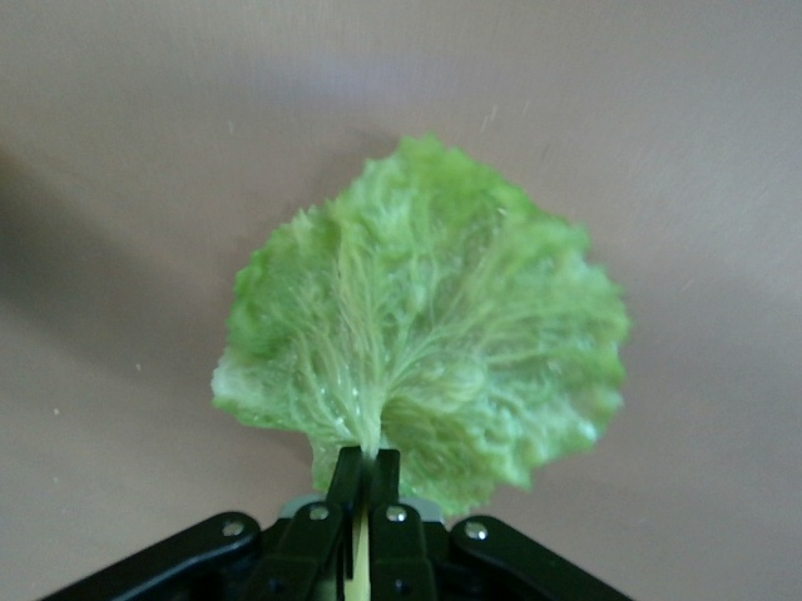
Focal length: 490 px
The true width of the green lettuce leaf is 115mm.
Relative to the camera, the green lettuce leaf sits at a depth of 143mm.
